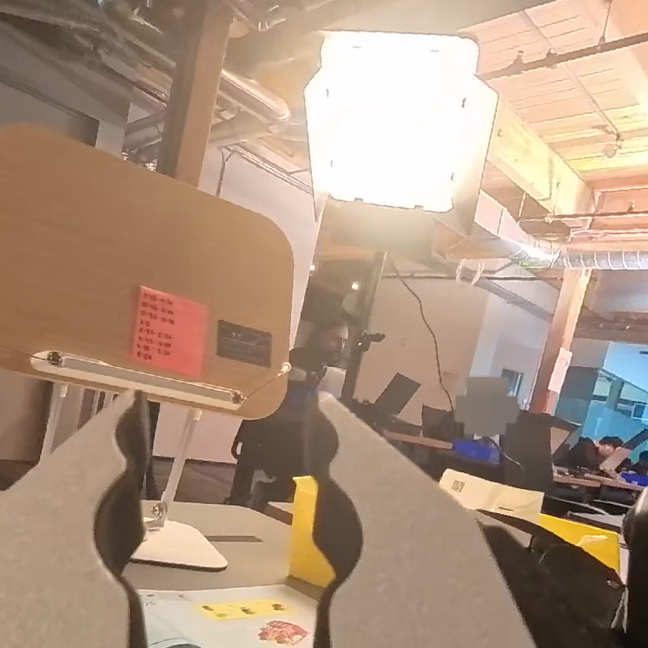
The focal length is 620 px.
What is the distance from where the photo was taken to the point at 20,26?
3.932 metres

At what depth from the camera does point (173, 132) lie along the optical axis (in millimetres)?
3356

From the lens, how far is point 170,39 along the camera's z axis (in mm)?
3491

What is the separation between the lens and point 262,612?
0.466 m

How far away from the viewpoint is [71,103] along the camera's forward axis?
4.211m
